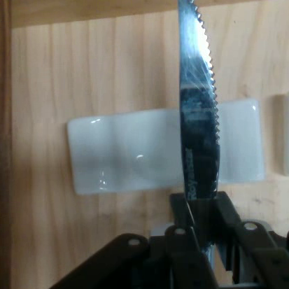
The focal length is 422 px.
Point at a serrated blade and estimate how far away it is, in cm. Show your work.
Pixel: (196, 106)
Opposite edges: (179, 100), (214, 99)
Span in the image = √((214 - 179)² + (100 - 99)²) = 35 px
True span ≈ 1.4 cm
Depth = focal length × true span / span in the image = 422 × 1.4 / 35 = 16.9 cm
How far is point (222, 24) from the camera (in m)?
0.238
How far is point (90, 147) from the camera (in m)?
0.229
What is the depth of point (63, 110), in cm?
25.2
